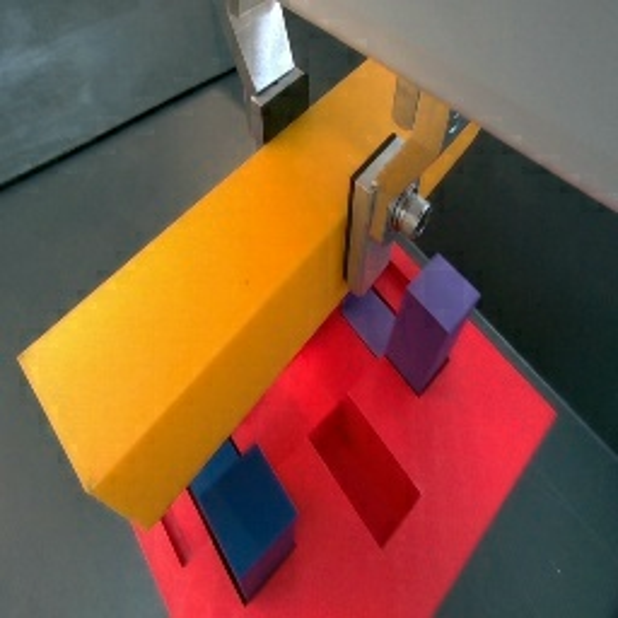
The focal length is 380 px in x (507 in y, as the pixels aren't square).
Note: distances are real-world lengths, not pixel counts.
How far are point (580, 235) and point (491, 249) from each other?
0.212 feet

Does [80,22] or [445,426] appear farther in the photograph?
[80,22]

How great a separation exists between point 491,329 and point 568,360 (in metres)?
0.060

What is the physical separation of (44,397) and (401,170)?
100mm

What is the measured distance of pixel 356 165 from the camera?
0.126 m

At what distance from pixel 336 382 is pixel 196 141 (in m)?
0.288

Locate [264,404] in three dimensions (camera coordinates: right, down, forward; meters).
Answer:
(-0.024, 0.047, 0.244)

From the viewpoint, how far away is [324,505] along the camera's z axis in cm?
20.9

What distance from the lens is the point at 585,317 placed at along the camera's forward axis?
271mm

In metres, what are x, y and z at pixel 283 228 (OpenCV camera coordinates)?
(-0.006, -0.018, 0.113)

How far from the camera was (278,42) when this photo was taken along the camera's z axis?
0.126m

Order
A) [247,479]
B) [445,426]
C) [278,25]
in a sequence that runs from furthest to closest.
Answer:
[445,426]
[247,479]
[278,25]

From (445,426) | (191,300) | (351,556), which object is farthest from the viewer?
(445,426)

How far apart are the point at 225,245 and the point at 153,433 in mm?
44

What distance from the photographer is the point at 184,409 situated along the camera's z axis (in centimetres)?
9.2

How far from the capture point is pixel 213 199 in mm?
116

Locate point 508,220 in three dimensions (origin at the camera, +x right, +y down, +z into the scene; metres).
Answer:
(0.161, -0.052, 0.292)

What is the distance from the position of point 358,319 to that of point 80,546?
218mm

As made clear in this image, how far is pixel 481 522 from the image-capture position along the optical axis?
209 millimetres

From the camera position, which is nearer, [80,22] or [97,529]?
[97,529]

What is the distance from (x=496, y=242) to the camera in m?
0.306

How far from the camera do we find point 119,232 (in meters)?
0.361
